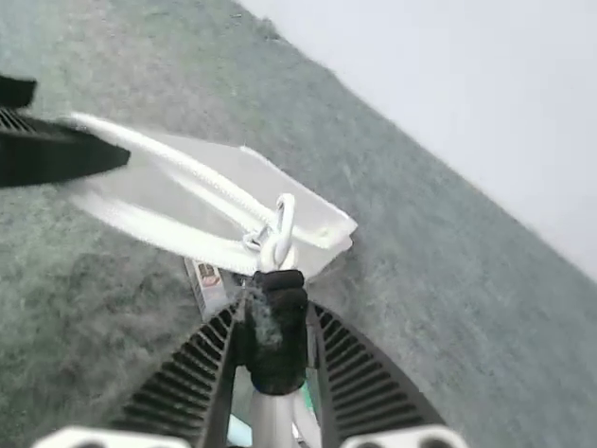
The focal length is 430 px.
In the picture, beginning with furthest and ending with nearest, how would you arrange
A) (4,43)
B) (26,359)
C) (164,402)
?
(4,43) → (26,359) → (164,402)

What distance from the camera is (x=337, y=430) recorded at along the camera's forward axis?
3.18 inches

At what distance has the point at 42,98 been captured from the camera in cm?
40.9

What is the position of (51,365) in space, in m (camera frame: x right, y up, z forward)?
(-0.145, -0.083, 0.253)

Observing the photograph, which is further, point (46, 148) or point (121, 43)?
point (121, 43)

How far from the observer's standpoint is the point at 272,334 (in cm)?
12.0

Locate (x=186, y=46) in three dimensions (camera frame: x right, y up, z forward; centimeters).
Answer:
(-14.1, 22.4, 54.5)

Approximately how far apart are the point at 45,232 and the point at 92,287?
0.058m

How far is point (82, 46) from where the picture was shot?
0.481 metres

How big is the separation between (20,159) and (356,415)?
143mm

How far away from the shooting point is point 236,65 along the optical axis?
54.9 cm

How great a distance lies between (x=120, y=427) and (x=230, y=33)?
604 mm

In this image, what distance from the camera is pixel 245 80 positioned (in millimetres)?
533

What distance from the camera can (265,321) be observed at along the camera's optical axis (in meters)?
0.120

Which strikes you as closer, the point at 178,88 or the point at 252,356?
the point at 252,356

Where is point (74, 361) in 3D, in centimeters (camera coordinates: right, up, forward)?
(-13.4, -8.2, 25.8)

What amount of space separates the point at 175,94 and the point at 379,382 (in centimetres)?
44.8

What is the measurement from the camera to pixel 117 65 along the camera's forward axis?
0.476 meters

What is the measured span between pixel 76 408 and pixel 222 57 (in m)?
0.445

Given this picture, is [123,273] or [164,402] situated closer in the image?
[164,402]

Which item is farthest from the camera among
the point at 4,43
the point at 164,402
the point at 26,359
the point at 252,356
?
the point at 4,43

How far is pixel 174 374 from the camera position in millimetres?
93
